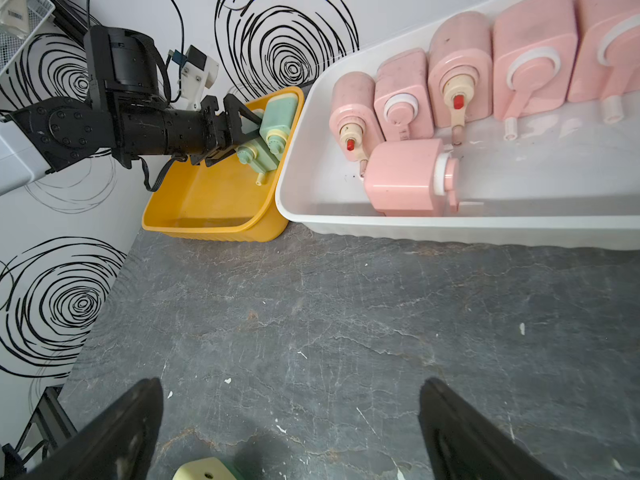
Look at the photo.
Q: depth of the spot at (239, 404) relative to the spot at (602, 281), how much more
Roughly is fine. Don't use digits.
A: Nine centimetres.
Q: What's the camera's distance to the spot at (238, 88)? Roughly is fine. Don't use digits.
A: Sixty-five centimetres.
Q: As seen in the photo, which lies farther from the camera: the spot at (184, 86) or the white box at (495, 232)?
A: The spot at (184, 86).
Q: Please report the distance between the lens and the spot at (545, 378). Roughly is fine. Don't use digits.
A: Twenty-two centimetres.
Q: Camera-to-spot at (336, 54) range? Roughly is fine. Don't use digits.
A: Fifty-two centimetres.
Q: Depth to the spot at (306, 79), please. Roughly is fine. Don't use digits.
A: Fifty-eight centimetres.
